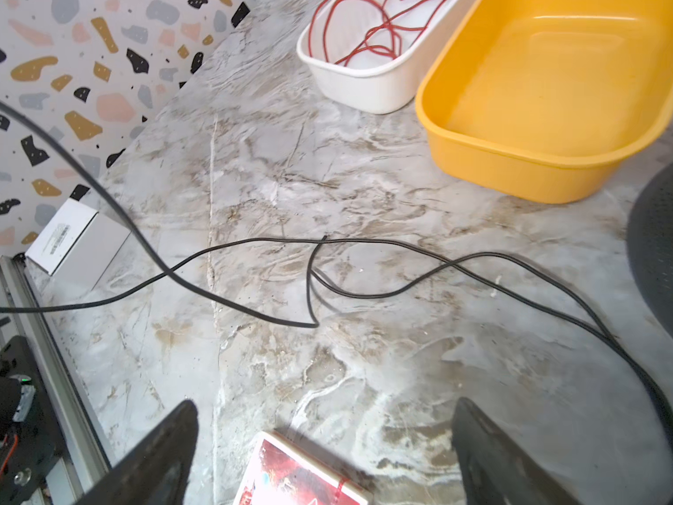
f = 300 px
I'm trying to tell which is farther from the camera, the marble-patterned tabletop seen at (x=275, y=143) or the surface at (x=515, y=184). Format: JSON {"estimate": "marble-patterned tabletop seen at (x=275, y=143)"}
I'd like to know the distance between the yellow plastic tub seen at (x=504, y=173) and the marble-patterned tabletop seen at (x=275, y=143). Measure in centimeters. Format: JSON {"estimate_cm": 27.7}
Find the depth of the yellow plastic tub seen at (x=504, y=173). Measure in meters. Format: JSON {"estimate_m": 0.237}
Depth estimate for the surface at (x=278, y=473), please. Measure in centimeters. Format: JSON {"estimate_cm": 21.4}
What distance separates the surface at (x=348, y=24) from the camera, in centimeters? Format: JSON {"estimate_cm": 40.4}
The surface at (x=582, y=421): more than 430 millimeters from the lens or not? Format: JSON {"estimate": false}
